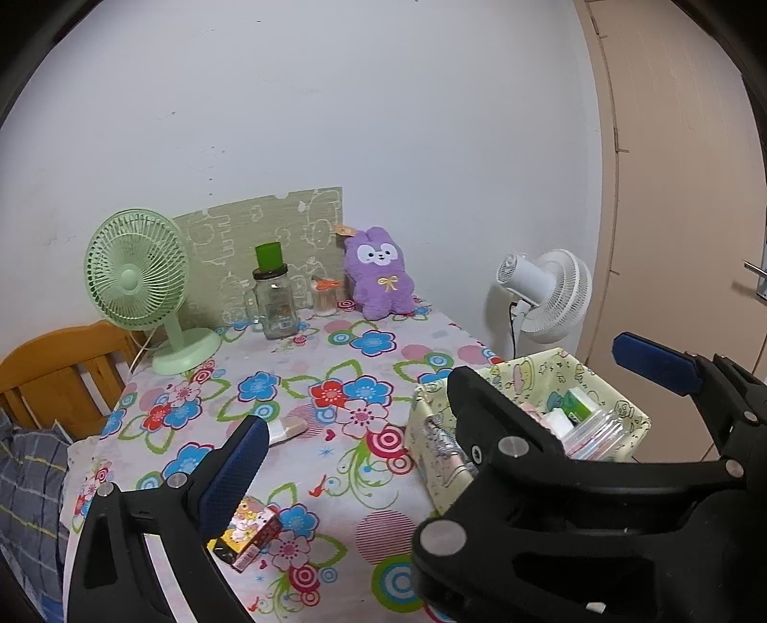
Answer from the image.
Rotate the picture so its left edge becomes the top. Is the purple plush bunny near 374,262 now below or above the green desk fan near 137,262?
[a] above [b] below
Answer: [b]
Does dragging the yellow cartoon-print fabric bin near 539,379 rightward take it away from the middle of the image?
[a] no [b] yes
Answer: [b]
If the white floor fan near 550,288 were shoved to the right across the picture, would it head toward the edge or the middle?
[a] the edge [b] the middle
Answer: [a]
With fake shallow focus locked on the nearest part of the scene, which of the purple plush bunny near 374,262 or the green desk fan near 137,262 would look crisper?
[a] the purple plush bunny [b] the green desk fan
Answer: [b]
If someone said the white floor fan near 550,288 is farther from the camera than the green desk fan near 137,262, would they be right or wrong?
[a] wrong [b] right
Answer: [b]
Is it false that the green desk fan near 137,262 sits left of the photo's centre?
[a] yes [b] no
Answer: [b]
